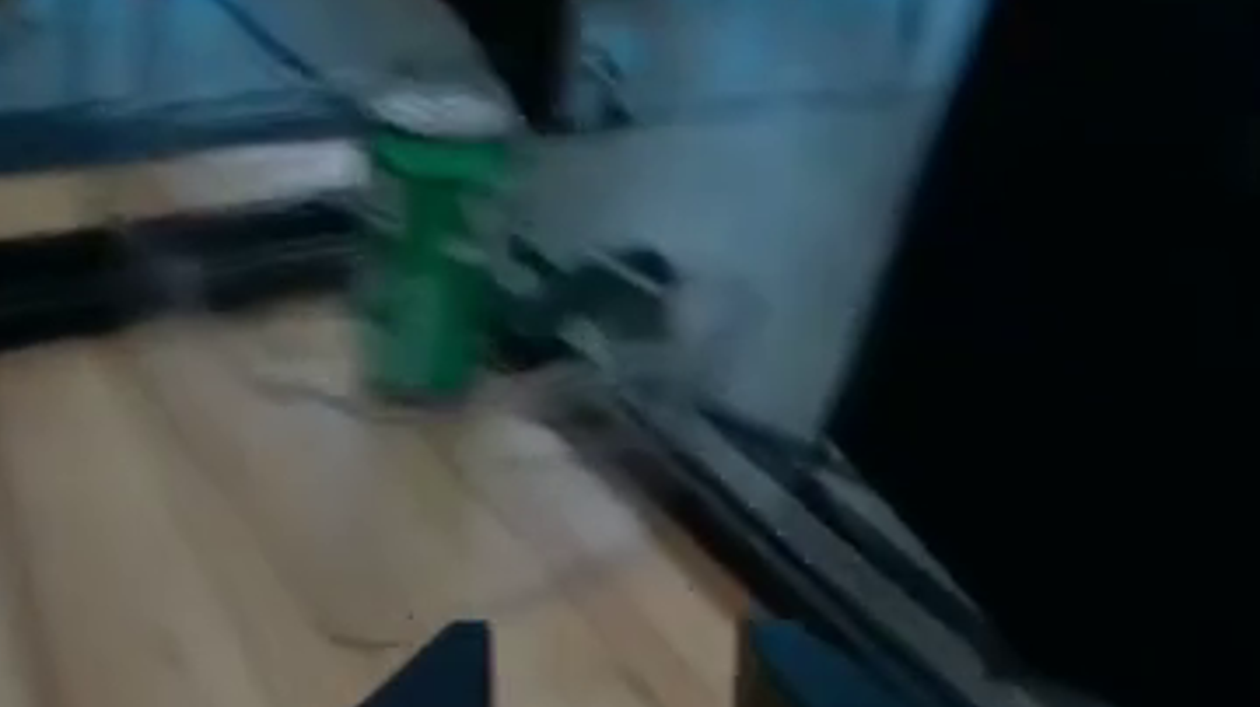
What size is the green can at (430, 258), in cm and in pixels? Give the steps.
Actual span: about 13.2 cm
Opposite edges: (416, 402), (447, 88)
Span in pixels = sqrt((447 - 416)^2 + (402 - 88)^2) = 316 px
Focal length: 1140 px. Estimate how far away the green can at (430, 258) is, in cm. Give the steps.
Depth = focal length * actual span / span in pixels = 1140 * 13.2 / 316 = 47.6 cm
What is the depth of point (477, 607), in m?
0.41
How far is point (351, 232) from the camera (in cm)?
60.6
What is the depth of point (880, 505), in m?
1.78
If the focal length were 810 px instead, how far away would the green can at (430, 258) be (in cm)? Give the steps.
Depth = focal length * actual span / span in pixels = 810 * 13.2 / 316 = 33.8 cm
